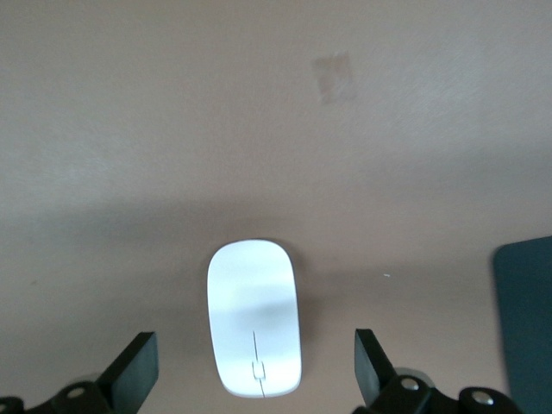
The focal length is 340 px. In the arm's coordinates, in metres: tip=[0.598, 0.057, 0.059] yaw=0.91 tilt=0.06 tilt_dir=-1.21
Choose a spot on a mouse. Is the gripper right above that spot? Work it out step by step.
Mouse: at (254, 320)
Where the gripper would land: (266, 288)
Offset right in the picture ≈ -0.009 m
Offset up in the picture ≈ -0.023 m
Picture right, in the arm's axes = (cos(yaw), sin(yaw)) = (cos(0.91), sin(0.91)) = (0.614, 0.790)
Picture up, in the arm's axes = (-sin(yaw), cos(yaw)) = (-0.790, 0.614)
Move = offset right × picture right + offset up × picture up = -0.009 × (0.614, 0.790) + (-0.023) × (-0.790, 0.614) = (0.013, -0.021) m
Target = tip + move = (0.598, 0.057) + (0.013, -0.021) = (0.611, 0.036) m
Distance to move = √(0.013² + (-0.021)²) = 0.025 m
Lined up (within 0.02 m)? 0.025 ≥ 0.02, so no
